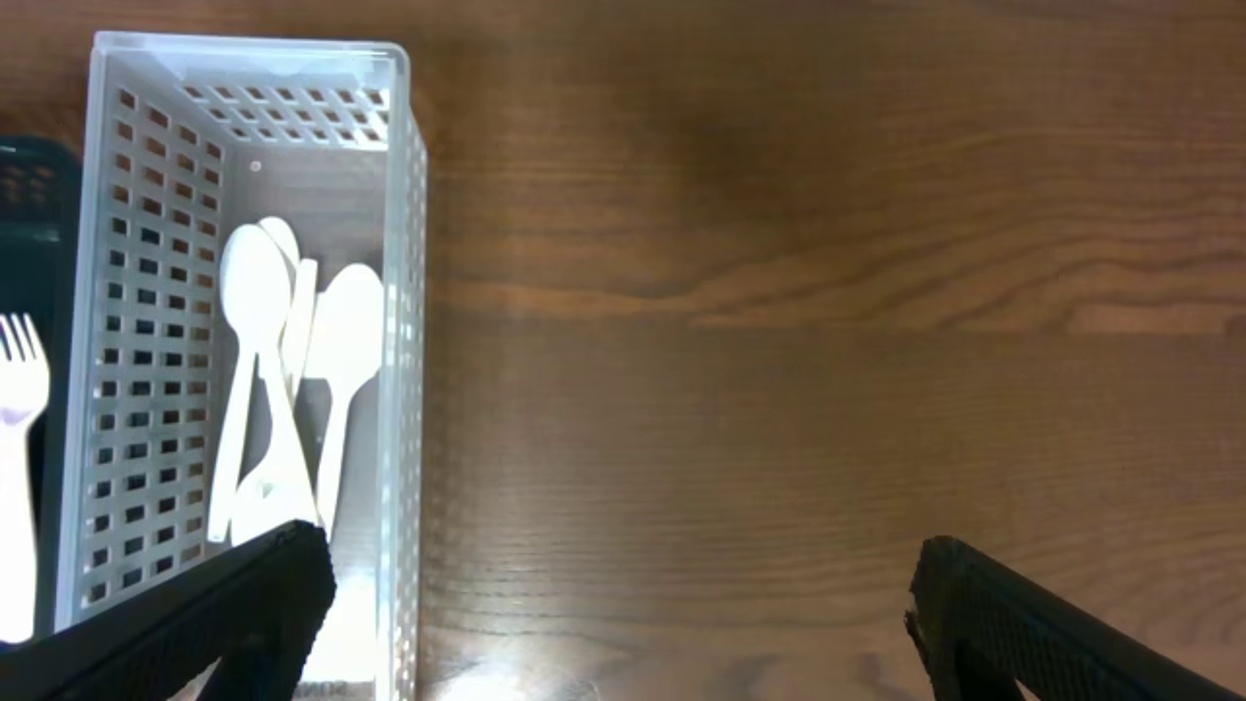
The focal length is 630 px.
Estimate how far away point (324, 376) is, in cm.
33.0
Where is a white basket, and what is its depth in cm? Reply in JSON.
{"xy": [248, 129], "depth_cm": 31.9}
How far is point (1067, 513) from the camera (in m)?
0.361
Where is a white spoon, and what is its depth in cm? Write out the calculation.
Pixel: (347, 330)
Opposite edges: (319, 511), (360, 265)
Size in the image = sqrt((360 - 319)^2 + (511 - 265)^2) = 249 px
Actual size ≈ 12.9 cm
Depth = focal length * actual size / size in the image = 630 * 12.9 / 249 = 32.6 cm
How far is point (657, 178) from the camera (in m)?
0.355
